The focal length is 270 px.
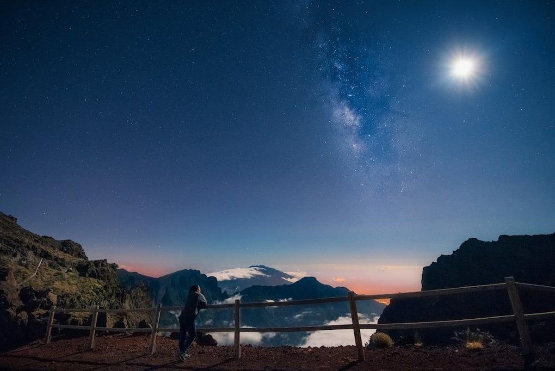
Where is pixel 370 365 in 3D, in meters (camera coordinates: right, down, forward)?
(2.31, 4.49, 6.61)

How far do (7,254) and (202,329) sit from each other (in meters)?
31.5

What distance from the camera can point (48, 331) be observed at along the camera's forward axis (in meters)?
14.2

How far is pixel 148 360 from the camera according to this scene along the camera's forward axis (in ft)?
29.0

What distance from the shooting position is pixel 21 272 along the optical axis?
23656mm

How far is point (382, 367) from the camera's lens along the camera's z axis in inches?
251

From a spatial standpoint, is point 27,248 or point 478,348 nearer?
point 478,348

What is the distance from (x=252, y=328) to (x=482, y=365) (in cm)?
570

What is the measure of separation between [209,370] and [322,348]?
3803 mm

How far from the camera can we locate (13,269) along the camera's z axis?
2289 centimetres

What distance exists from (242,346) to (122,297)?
1037 inches

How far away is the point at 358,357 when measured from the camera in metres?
7.24

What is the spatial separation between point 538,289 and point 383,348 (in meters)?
5.11

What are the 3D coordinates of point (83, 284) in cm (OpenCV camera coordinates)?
(-1955, 993, 2669)

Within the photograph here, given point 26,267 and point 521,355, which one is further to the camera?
point 26,267

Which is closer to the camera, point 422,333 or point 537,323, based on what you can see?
point 537,323

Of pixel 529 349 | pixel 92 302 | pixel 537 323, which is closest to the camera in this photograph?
pixel 529 349

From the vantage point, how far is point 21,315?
16938 millimetres

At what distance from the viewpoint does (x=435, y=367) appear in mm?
6109

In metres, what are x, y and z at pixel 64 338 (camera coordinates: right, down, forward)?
(-11.83, 8.51, 14.78)

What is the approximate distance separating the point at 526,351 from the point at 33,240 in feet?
168

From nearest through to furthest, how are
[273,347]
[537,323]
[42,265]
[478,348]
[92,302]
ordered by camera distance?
[478,348] < [273,347] < [92,302] < [42,265] < [537,323]

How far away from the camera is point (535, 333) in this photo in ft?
120
